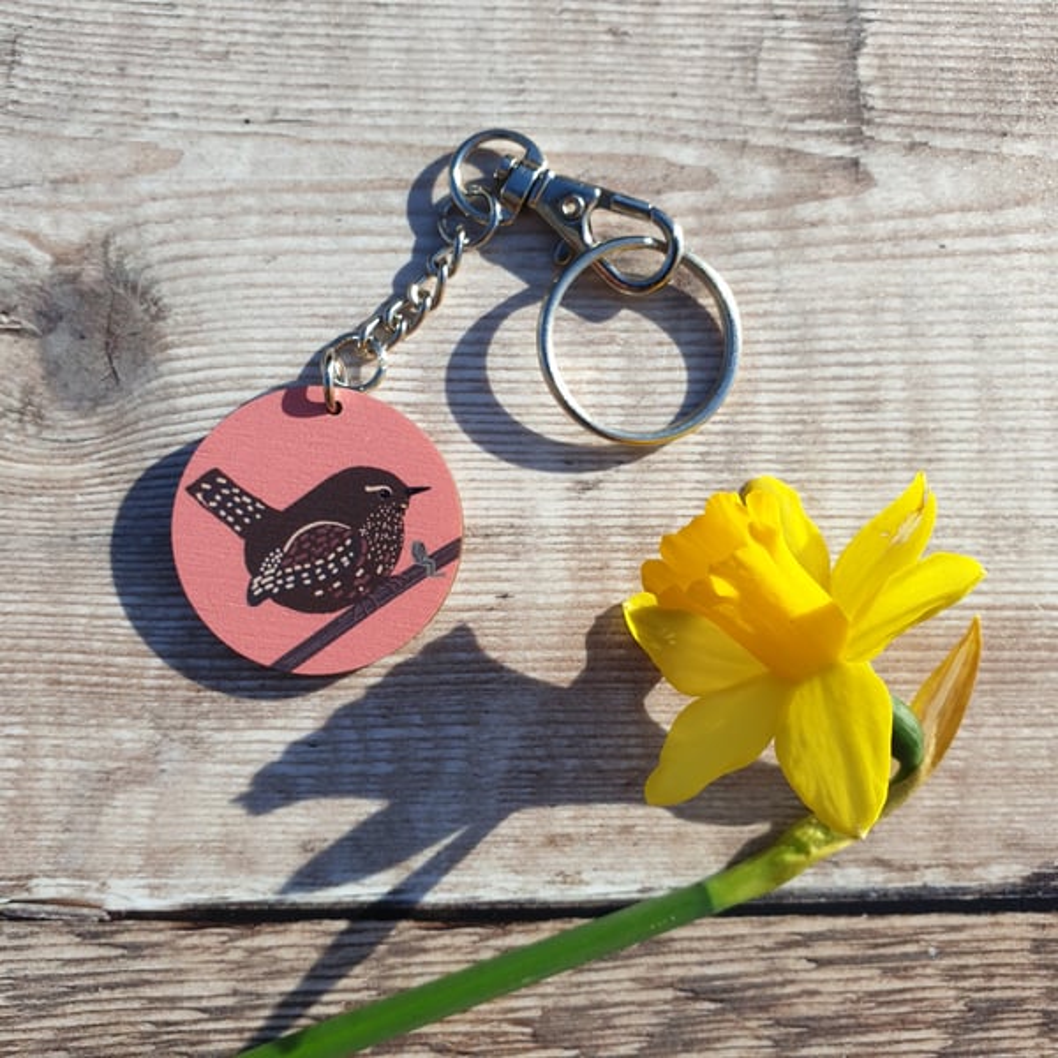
[request] Give an estimate of the distance between the pink circular wooden disc at (314, 531) and the swivel lobster clasp at (579, 216). Measure in centimetres.
[reply] 5.9 cm.
[request] Which of the yellow daffodil flower and point (988, 66) is the camera farther from?
[reply] Point (988, 66).
[request] Work out how far the swivel lobster clasp is from the camera's viewpoint. Measure in centimetres.
[reply] 25.0 cm.
[request] I'm wondering how far the yellow daffodil flower at (787, 644) is from the small silver ring at (723, 321). Measure in centimetres.
[reply] 5.5 cm.
[request] Is the small silver ring at (723, 321) in excess of 20 cm from the lens?
[reply] Yes.
[request] Tell me how far into the scene the pink circular wooden disc sits, measured from the camera. Measure in centimetres.
[reply] 23.8 cm.
[request] Tell me the distance from the viewpoint to point (521, 445). Measure in centimetres.
[reply] 24.8 cm.
[request] dist point (521, 445) to point (988, 66) (centimetres)?
[reply] 9.2 cm.
